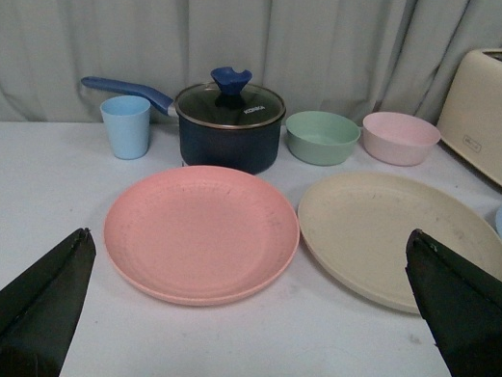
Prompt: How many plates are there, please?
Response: Two plates

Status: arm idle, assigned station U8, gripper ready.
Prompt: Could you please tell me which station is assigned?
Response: The assigned station is U8.

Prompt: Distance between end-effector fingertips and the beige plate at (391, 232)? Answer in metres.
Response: 0.435 meters

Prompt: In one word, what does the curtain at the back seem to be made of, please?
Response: Fabric

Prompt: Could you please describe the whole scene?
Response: Pink and beige tableware rests on a white surface, with a dark blue lidded pot, a light blue cup, and green and pink bowls behind it. A cream-coloured object is partly visible at the right edge, and a grey curtain hangs in the background. Two dark gripper fingers reach in from the lower sides.

